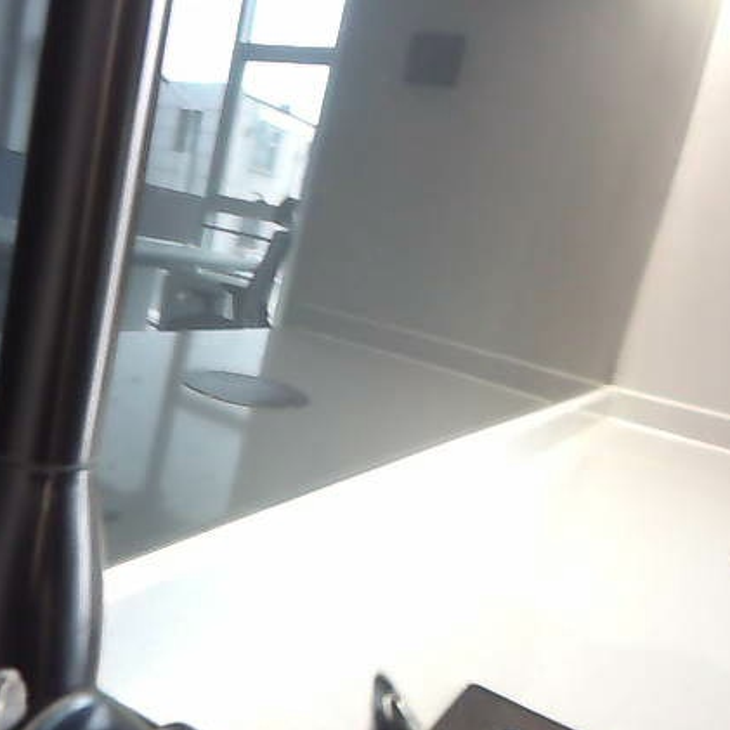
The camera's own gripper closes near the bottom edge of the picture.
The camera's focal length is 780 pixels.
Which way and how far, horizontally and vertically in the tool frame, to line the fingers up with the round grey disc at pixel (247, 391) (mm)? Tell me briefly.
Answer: It's 6 mm left and 121 mm down.
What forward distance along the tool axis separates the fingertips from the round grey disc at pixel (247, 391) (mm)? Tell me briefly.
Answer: Close to 294 mm.
